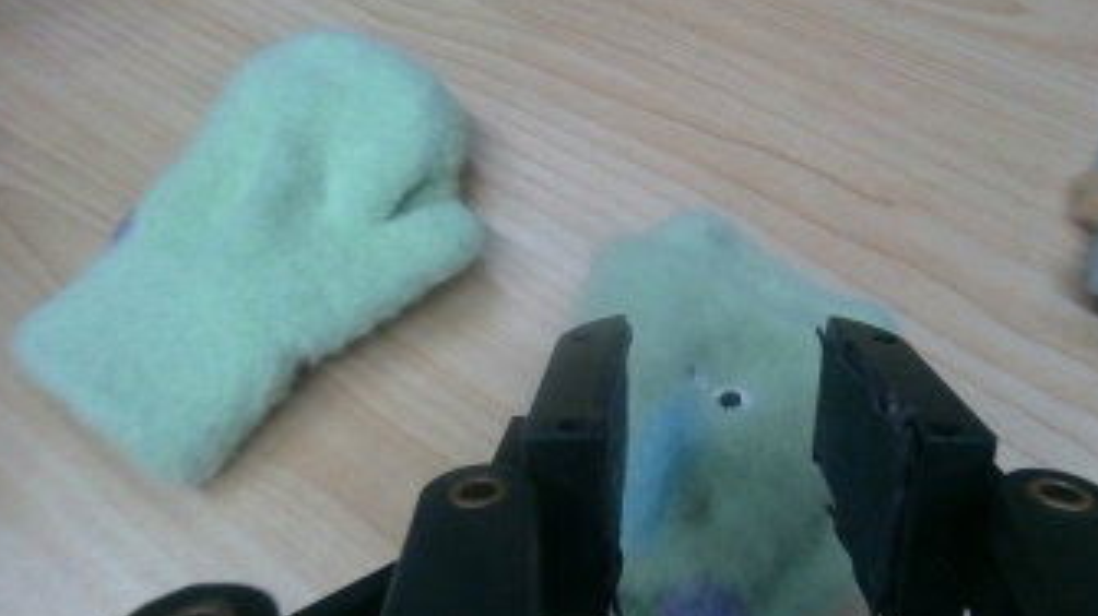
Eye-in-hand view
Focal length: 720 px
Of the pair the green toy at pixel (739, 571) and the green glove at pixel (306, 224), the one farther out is the green glove.
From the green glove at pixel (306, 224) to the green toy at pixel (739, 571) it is 12.3 centimeters.
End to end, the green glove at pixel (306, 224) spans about 10.7 centimeters.
